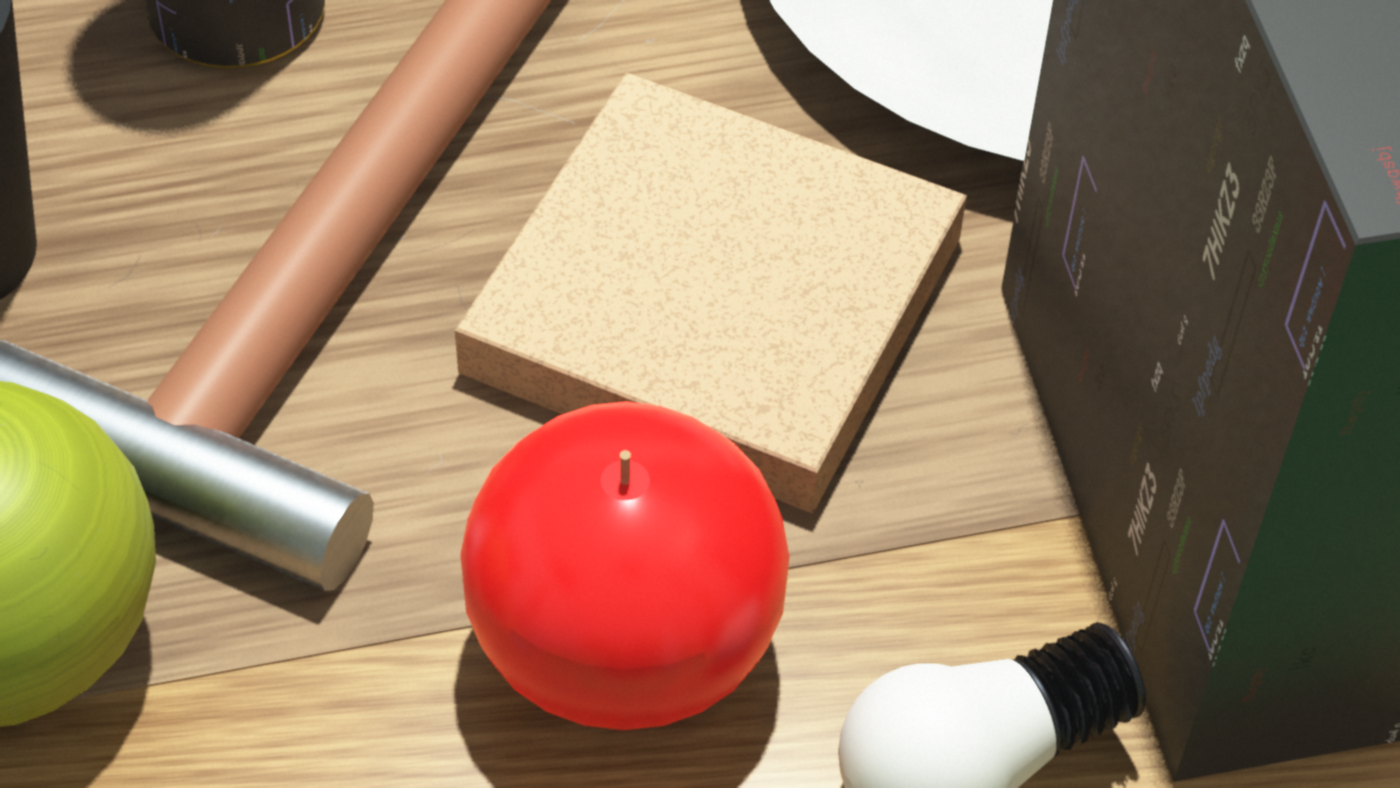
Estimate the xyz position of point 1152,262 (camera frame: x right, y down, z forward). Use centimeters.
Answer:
(10.3, -3.0, 62.4)

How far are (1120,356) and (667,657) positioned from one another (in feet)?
0.437

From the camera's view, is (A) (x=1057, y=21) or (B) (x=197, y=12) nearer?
(A) (x=1057, y=21)

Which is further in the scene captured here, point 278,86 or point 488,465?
point 278,86

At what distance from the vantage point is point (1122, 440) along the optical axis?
26.34 inches

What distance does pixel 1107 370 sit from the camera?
67.3 centimetres

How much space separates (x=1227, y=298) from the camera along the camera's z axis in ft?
1.896

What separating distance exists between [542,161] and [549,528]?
185mm

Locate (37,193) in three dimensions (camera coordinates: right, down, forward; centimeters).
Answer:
(-18.8, -5.7, 77.5)

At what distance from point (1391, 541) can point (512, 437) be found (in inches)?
9.50

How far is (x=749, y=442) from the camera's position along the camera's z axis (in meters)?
0.705

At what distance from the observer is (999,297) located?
0.761 m

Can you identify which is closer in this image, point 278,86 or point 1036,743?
point 1036,743

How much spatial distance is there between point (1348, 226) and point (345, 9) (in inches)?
15.60

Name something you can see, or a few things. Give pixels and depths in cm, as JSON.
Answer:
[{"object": "box", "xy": [715, 281], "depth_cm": 73.6}]

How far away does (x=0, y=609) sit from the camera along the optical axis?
620 mm

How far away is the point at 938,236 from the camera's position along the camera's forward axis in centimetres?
74.7

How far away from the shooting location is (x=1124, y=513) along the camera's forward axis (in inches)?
26.65
